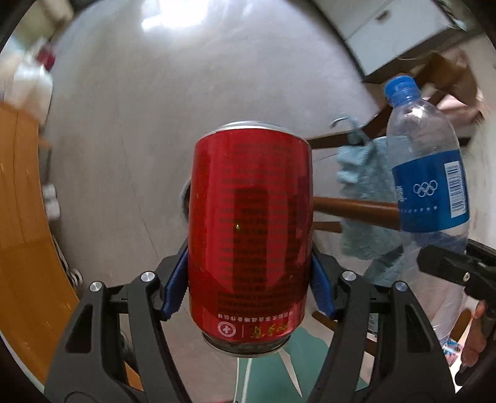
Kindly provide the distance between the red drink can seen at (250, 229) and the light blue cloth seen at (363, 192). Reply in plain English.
Straight line: 48.0 cm.

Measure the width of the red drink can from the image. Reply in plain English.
Somewhere near 6.2 cm.

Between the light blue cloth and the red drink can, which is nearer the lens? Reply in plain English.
The red drink can is in front.

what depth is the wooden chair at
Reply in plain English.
Its depth is about 43.6 cm.

